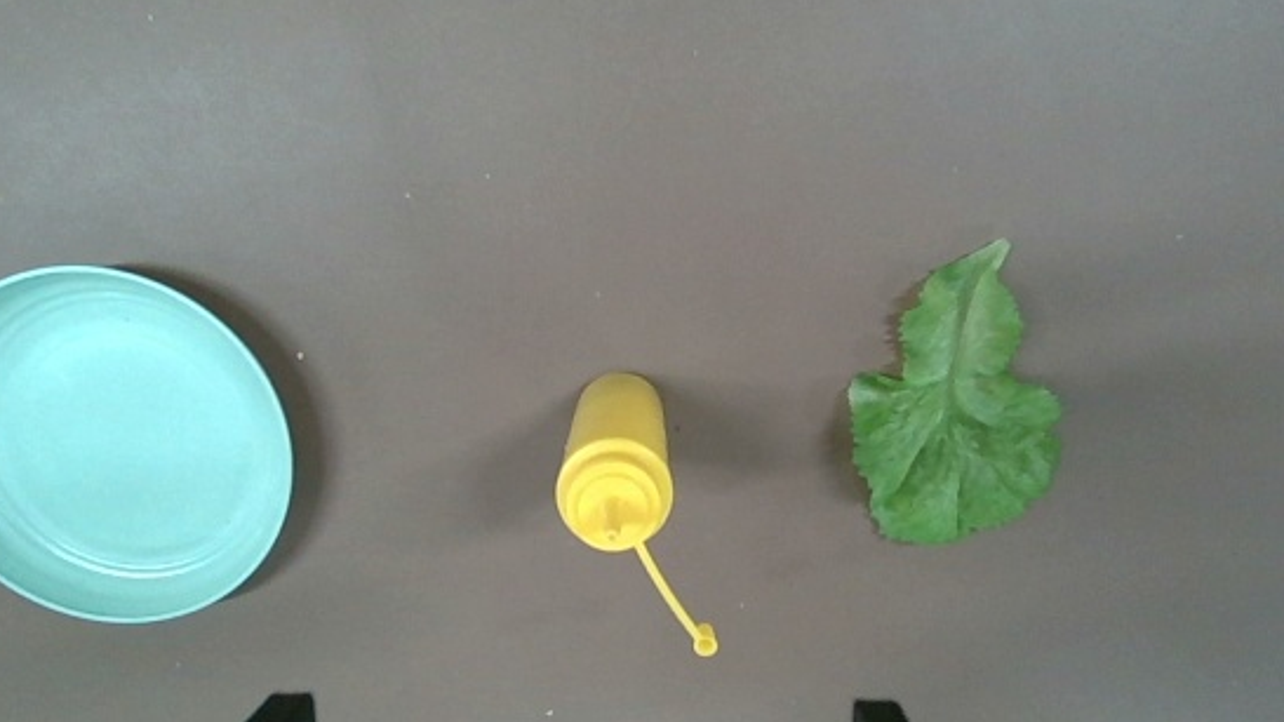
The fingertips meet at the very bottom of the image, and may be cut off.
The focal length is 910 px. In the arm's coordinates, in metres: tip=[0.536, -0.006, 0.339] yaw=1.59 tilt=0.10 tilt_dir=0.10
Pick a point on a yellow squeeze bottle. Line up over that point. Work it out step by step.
Yellow squeeze bottle: at (612, 478)
Spot straight below the gripper: (621, 367)
Error right in the image ~ -0.002 m
Error up in the image ~ -0.016 m
Image right, in the arm's axes = (cos(yaw), sin(yaw)) = (cos(1.59), sin(1.59)) = (-0.019, 1.000)
Image up, in the arm's axes = (-sin(yaw), cos(yaw)) = (-1.000, -0.019)
Move = error right * image right + error up * image up = -0.002 * (-0.019, 1.000) + (-0.016) * (-1.000, -0.019) = (0.016, -0.002) m
Target = tip + move = (0.536, -0.006) + (0.016, -0.002) = (0.552, -0.008) m
Length of the move = sqrt(0.016**2 + (-0.002)**2) = 0.016 m
Lined up to begin with (within 0.02 m)? 0.016 < 0.02, so yes
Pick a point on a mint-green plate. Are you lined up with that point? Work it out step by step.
Mint-green plate: at (99, 438)
Spot straight below the gripper: (621, 367)
Error right in the image ~ -0.288 m
Error up in the image ~ -0.035 m
Image right, in the arm's axes = (cos(yaw), sin(yaw)) = (cos(1.59), sin(1.59)) = (-0.019, 1.000)
Image up, in the arm's axes = (-sin(yaw), cos(yaw)) = (-1.000, -0.019)
Move = error right * image right + error up * image up = -0.288 * (-0.019, 1.000) + (-0.035) * (-1.000, -0.019) = (0.040, -0.287) m
Target = tip + move = (0.536, -0.006) + (0.040, -0.287) = (0.576, -0.293) m
Length of the move = sqrt(0.040**2 + (-0.287)**2) = 0.290 m
Lined up (within 0.02 m)? 0.290 >= 0.02, so no
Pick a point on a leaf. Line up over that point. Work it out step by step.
Leaf: at (958, 445)
Spot straight below the gripper: (621, 367)
Error right in the image ~ 0.184 m
Error up in the image ~ -0.045 m
Image right, in the arm's axes = (cos(yaw), sin(yaw)) = (cos(1.59), sin(1.59)) = (-0.019, 1.000)
Image up, in the arm's axes = (-sin(yaw), cos(yaw)) = (-1.000, -0.019)
Move = error right * image right + error up * image up = 0.184 * (-0.019, 1.000) + (-0.045) * (-1.000, -0.019) = (0.042, 0.185) m
Target = tip + move = (0.536, -0.006) + (0.042, 0.185) = (0.578, 0.179) m
Length of the move = sqrt(0.042**2 + 0.185**2) = 0.190 m
Lined up to begin with (within 0.02 m)? 0.190 >= 0.02, so no
